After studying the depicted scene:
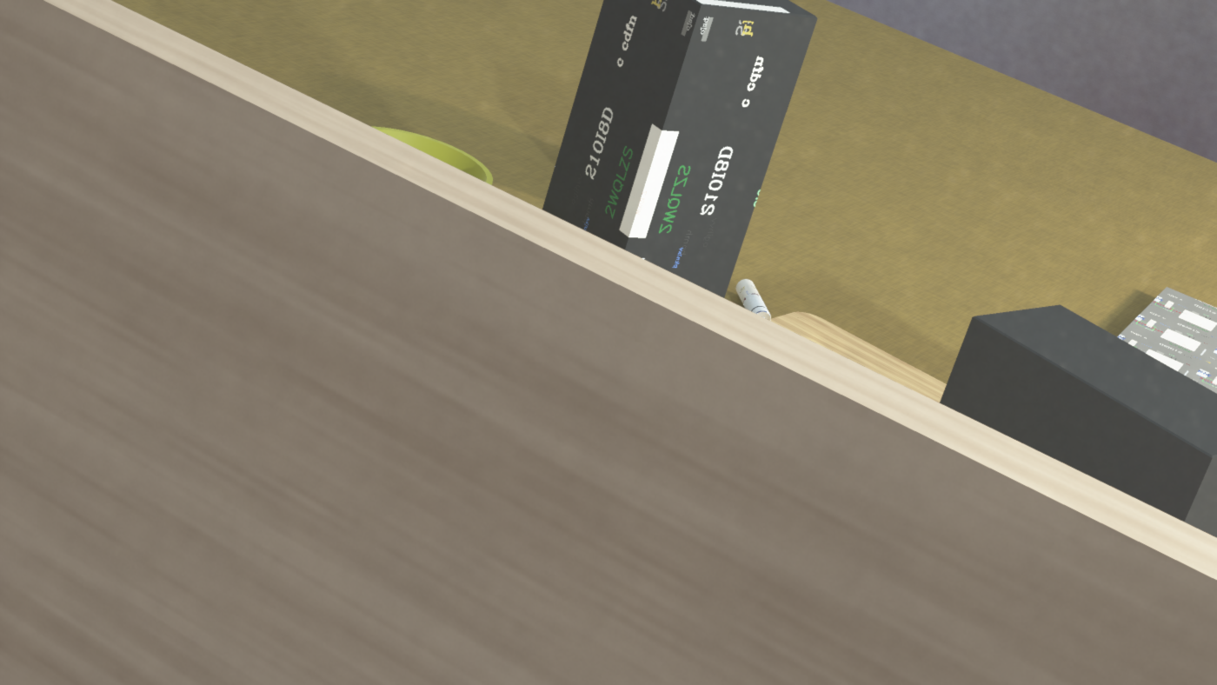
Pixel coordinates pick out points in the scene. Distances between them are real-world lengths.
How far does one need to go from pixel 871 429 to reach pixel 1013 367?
572 mm

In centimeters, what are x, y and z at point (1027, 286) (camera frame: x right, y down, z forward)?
(26.9, -3.6, 139.9)

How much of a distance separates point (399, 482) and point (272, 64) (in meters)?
0.901

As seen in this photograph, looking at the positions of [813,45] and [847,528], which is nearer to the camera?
[847,528]

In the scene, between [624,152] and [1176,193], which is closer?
[624,152]

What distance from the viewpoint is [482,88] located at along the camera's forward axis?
4.768 ft

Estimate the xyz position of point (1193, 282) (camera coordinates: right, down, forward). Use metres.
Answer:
(0.409, -0.042, 1.517)

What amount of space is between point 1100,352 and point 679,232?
8.18 inches

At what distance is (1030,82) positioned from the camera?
4081mm

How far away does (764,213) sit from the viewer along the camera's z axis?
1.381m

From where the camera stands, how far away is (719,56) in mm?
955

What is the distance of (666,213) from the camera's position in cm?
98.2

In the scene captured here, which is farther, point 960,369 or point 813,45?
point 813,45

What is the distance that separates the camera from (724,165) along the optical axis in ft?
3.243

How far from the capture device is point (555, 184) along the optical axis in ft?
3.342

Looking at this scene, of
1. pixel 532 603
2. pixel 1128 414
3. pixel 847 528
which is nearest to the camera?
pixel 847 528

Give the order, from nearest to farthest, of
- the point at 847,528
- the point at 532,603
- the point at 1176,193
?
the point at 847,528, the point at 532,603, the point at 1176,193

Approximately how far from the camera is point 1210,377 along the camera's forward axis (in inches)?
51.36

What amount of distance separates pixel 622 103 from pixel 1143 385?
27.1 cm

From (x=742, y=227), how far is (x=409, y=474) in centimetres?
52.6

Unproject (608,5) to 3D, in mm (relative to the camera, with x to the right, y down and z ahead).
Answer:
(0, -153, 985)

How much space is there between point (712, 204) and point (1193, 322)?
52.0cm

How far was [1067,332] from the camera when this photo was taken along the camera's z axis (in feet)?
3.386
